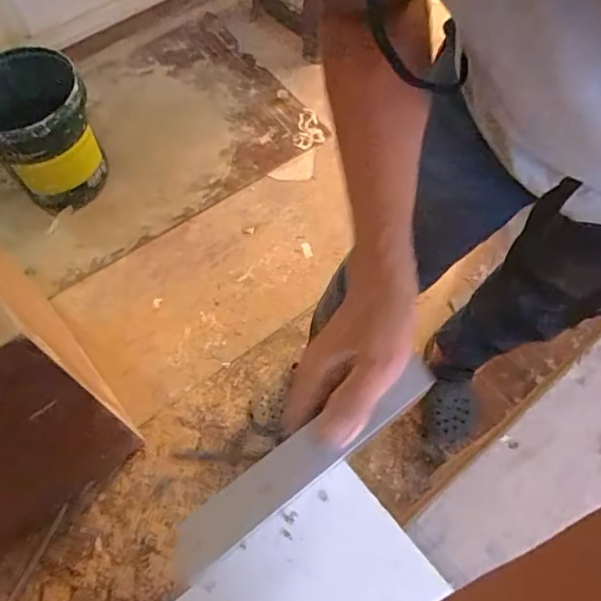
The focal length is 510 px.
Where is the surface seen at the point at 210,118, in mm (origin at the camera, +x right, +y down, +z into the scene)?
(-297, -585, 1655)

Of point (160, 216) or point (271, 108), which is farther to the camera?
point (271, 108)

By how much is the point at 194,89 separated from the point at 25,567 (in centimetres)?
147.5

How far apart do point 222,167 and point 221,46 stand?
55.0cm

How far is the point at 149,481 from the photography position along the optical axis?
1.079m

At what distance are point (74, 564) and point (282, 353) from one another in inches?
24.85

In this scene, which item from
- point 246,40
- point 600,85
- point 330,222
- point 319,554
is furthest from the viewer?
point 246,40

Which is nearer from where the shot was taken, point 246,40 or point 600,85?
point 600,85

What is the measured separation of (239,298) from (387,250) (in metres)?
0.981

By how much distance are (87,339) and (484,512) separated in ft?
3.583

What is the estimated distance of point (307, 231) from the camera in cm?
142.5

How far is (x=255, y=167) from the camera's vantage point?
155.0 cm

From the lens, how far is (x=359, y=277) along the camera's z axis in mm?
386

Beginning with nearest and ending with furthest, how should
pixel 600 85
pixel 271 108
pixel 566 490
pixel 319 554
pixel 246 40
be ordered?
pixel 600 85 → pixel 319 554 → pixel 566 490 → pixel 271 108 → pixel 246 40

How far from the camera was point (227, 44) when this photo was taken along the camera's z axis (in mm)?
1812

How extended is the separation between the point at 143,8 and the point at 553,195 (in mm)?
1912

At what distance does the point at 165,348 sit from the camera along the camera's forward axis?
49.39 inches

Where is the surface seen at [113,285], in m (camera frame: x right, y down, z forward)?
(-0.506, -0.038, 1.342)

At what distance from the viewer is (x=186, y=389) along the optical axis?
120.1cm

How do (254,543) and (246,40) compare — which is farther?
(246,40)

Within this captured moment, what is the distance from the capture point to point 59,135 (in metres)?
1.245

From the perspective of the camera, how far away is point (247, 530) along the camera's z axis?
0.312m

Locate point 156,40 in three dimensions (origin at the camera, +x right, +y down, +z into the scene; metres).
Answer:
(-0.520, -0.923, 1.829)
